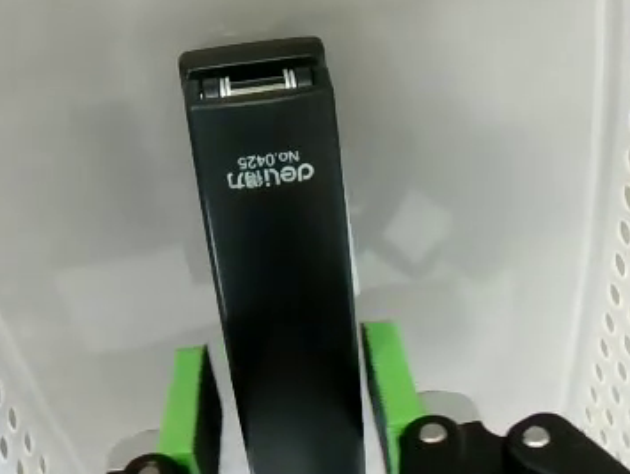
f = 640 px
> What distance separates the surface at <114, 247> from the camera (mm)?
That's 165 mm.
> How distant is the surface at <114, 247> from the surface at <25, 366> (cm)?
approx 5.5 cm
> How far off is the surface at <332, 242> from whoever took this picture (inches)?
About 4.9 in.
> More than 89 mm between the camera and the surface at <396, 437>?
yep
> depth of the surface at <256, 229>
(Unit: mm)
Around 123 mm.
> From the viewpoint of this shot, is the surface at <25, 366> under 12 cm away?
nope
